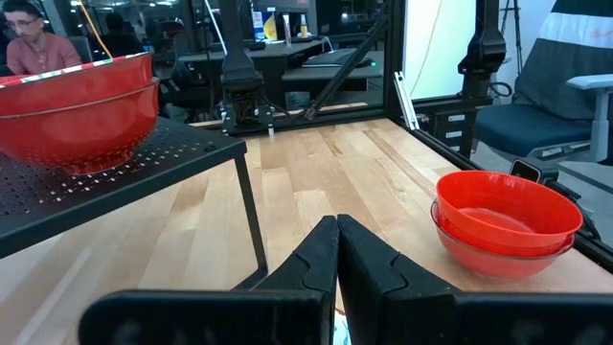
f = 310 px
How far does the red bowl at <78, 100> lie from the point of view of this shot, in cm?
18.5 cm.
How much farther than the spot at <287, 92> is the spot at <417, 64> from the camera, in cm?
209.8 cm.
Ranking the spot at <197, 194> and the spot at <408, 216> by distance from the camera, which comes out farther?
The spot at <197, 194>.
